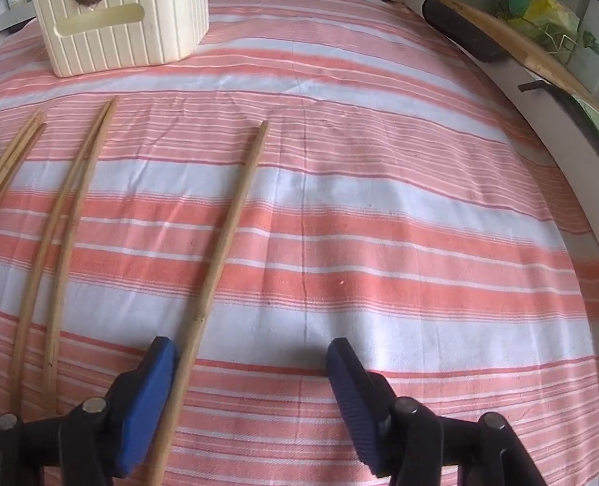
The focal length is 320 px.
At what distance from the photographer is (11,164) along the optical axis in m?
0.150

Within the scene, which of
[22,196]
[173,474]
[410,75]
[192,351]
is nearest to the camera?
[173,474]

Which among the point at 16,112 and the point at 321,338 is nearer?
the point at 321,338

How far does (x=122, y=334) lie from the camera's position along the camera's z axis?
0.372ft

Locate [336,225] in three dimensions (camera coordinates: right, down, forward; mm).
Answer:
(19, -9, 159)

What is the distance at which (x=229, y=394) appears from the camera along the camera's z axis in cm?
10.9

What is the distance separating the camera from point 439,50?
368 millimetres

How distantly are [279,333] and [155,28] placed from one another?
264 mm

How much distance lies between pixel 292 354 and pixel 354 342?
2.6 cm

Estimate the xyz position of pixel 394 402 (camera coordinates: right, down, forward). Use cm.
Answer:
(2.7, 4.2, 7.5)

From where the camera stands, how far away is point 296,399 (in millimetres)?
112

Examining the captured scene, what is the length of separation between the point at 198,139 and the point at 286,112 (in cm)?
6.6

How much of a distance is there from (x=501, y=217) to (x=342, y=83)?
16.4cm

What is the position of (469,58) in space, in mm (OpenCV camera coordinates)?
(264, -273, 366)

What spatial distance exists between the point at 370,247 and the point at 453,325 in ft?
0.186

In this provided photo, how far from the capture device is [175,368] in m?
0.108

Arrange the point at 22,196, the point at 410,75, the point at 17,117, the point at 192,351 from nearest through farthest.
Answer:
the point at 192,351 < the point at 22,196 < the point at 17,117 < the point at 410,75

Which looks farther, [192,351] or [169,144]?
[169,144]

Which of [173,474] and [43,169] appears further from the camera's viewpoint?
[43,169]

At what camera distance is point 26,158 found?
15.9cm

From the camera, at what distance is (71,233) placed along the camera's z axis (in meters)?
0.132

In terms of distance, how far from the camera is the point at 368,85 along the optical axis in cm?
25.0

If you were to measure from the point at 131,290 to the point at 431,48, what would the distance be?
1.537 feet
